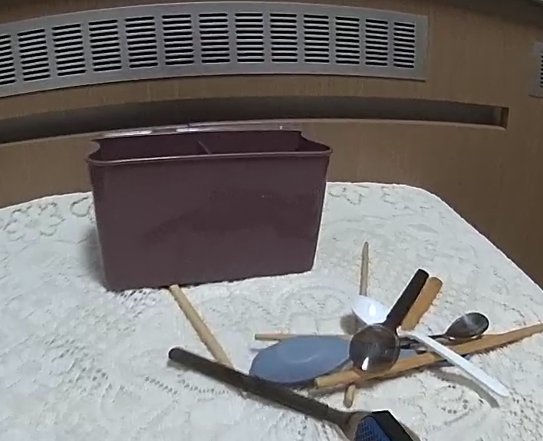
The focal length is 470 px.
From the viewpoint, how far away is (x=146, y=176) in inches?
12.82

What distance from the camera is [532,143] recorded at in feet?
2.060

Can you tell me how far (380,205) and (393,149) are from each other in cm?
8.5

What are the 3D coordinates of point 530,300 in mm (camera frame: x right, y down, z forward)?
(241, 63, 381)

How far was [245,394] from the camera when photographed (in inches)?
10.63

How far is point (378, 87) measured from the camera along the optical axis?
1.762ft

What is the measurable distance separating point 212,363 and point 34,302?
16.1 centimetres

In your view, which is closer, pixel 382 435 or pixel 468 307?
pixel 382 435

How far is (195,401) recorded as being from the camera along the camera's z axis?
26.2 centimetres

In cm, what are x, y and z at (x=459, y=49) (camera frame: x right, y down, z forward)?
(24.8, -21.6, 54.4)

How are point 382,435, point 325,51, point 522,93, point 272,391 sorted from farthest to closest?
point 522,93
point 325,51
point 272,391
point 382,435

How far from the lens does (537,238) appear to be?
0.706 metres

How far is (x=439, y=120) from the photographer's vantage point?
58.4cm

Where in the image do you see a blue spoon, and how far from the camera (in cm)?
(297, 359), 27.8 cm

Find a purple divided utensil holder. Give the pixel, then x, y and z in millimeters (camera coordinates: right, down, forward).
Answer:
(209,209), at (-46, -8, 351)

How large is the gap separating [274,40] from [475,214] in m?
0.380

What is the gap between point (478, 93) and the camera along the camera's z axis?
1.881 feet

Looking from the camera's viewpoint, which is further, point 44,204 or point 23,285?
point 44,204

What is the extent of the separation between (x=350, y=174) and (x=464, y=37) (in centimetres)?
23.9
